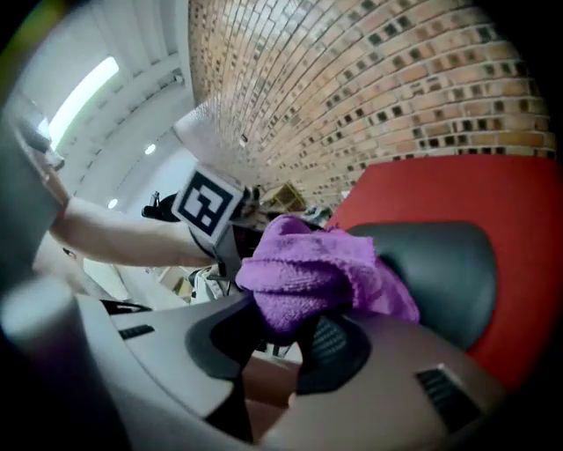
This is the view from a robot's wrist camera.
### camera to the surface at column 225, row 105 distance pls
Roughly 43 inches

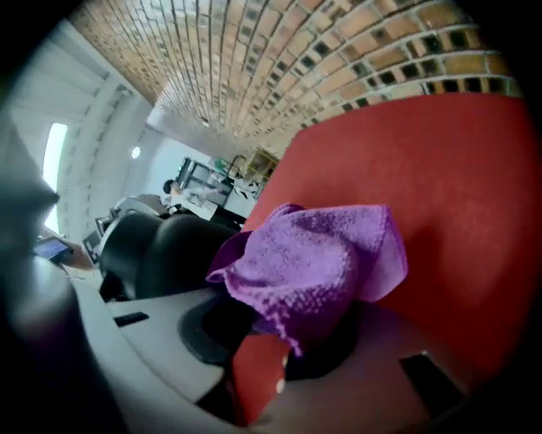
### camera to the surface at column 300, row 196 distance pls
Roughly 9 inches

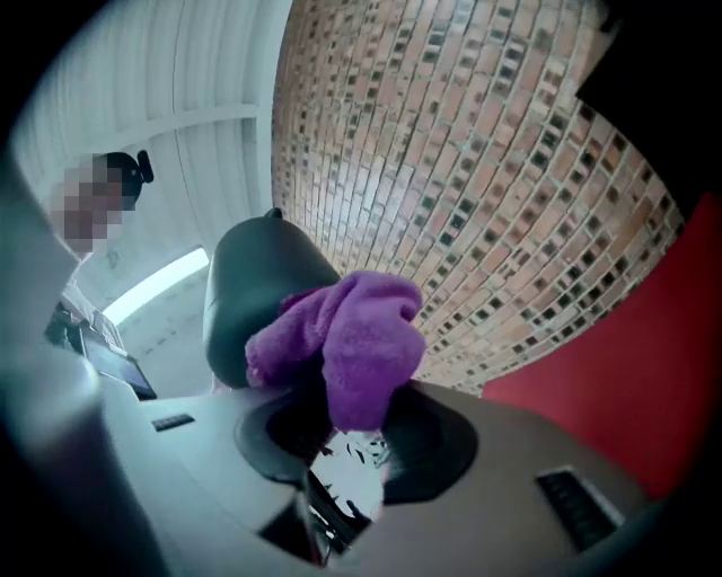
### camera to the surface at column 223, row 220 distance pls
Roughly 56 inches

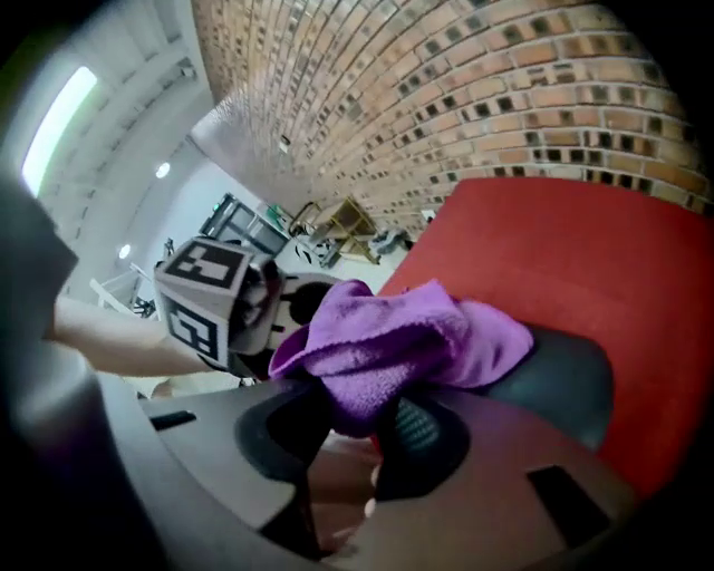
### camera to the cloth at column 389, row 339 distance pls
Roughly 3 inches

